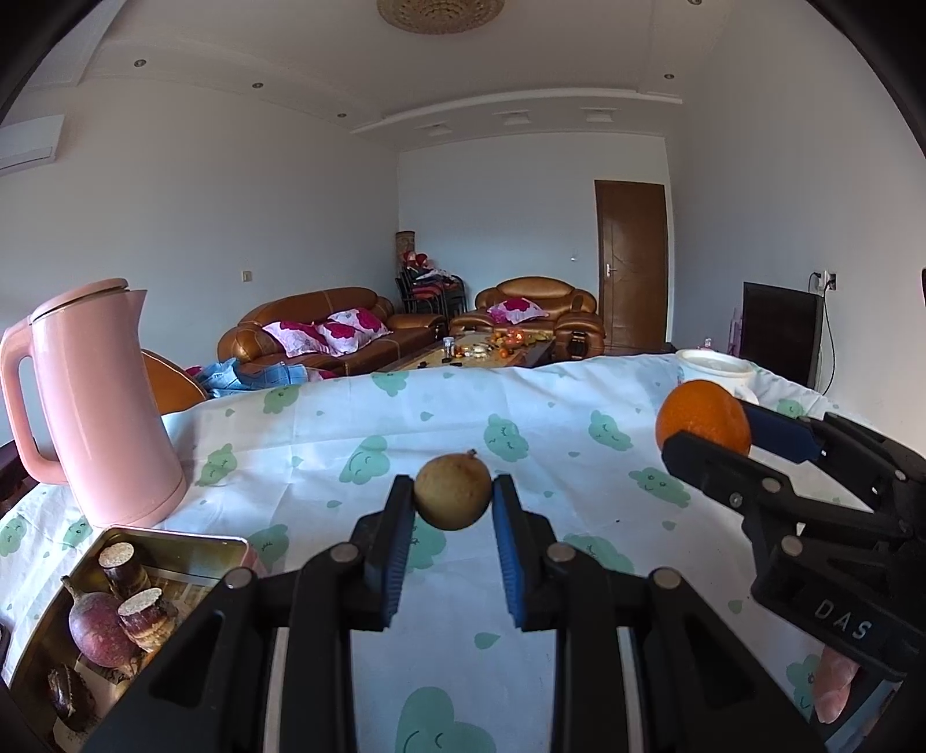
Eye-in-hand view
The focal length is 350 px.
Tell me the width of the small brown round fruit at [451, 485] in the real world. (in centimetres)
2.4 cm
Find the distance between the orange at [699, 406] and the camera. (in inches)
4.5 in
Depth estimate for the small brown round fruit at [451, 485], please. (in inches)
4.2 in
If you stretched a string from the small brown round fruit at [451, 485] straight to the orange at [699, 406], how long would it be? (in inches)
3.9 in
